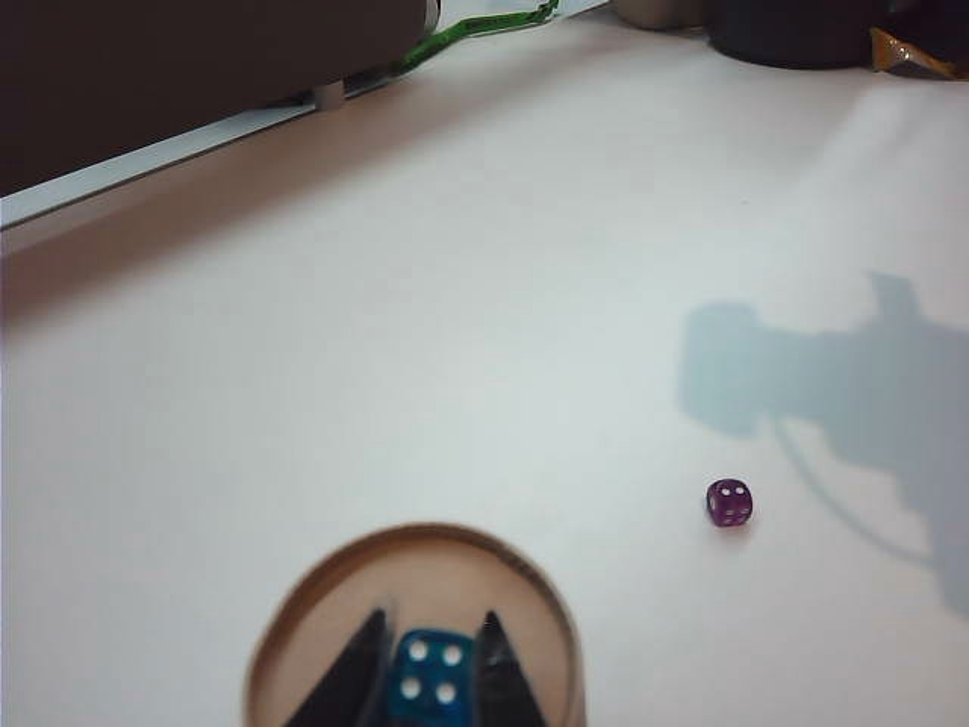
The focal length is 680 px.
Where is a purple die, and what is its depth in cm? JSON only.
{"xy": [730, 505], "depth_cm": 23.2}
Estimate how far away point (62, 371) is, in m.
0.30
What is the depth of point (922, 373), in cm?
29.5
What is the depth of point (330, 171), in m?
0.45
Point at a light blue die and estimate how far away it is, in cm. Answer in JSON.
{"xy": [427, 673], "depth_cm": 9.6}
